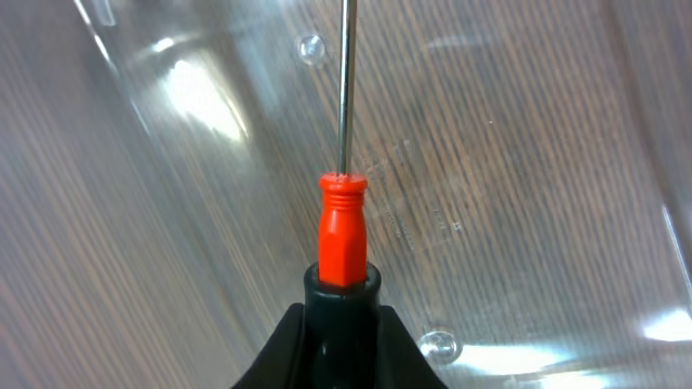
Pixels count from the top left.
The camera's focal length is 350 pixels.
Checking: how far is pixel (197, 189) from my camera right now?
148 mm.
Checking: how far is pixel (643, 78) from my camera right now?
98 mm.
Checking: how far is pixel (61, 359) from my camera right now?
205 mm.
Checking: how far is pixel (664, 195) from my camera right now?
104 mm.
Checking: how far is pixel (324, 110) from my camera right now?
125 mm.
Checking: how far is pixel (444, 208) from my camera right now?
123 mm.
How far is pixel (154, 76) from me, looking through this camera?
139 mm.
Kindly provide the distance between pixel (444, 208) and pixel (324, 110).
54 mm.
